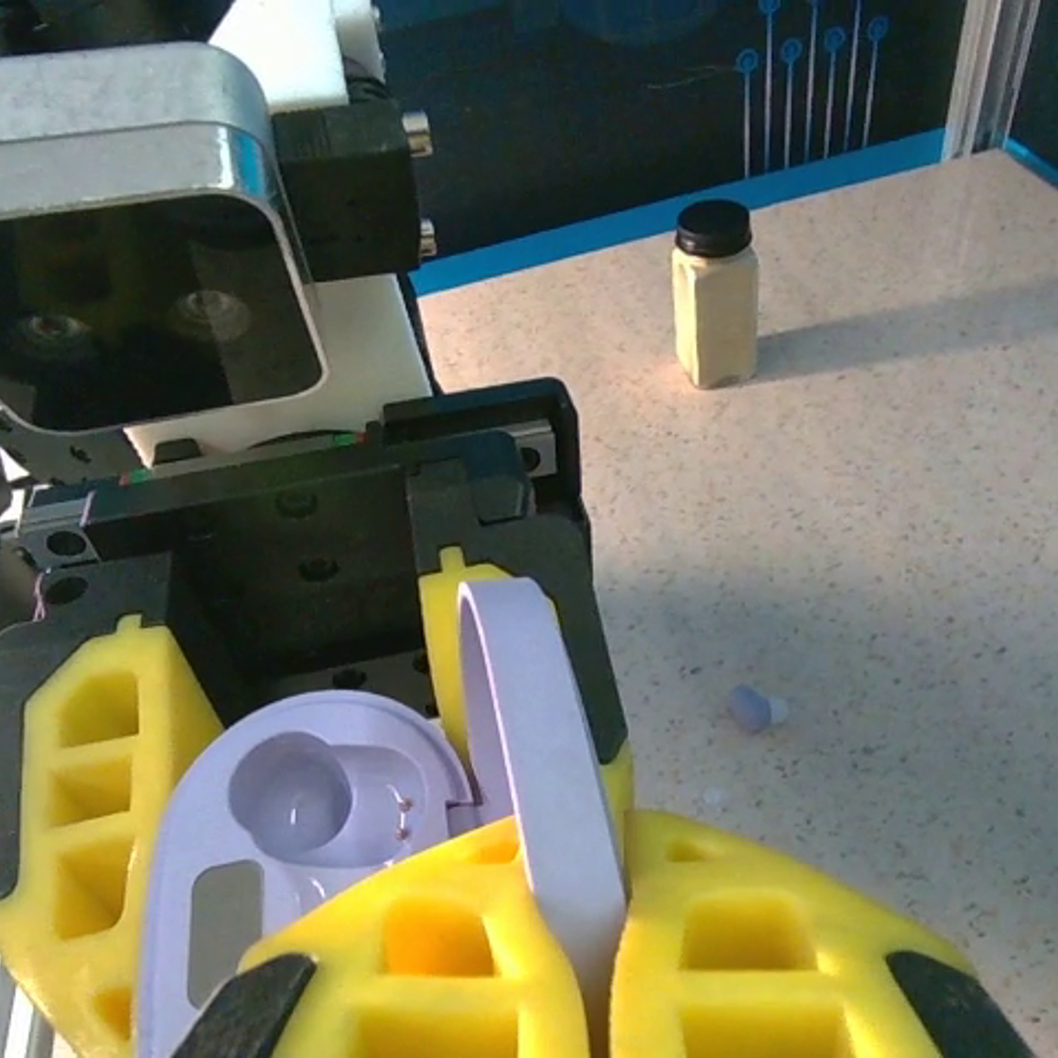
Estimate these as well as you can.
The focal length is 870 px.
Q1. How long is the little bottle in actual size?
A1. around 111 mm

Q2. the little bottle, width
A2. around 49 mm

Q3. I want to know how far the little bottle is from the camera.
A3. around 485 mm

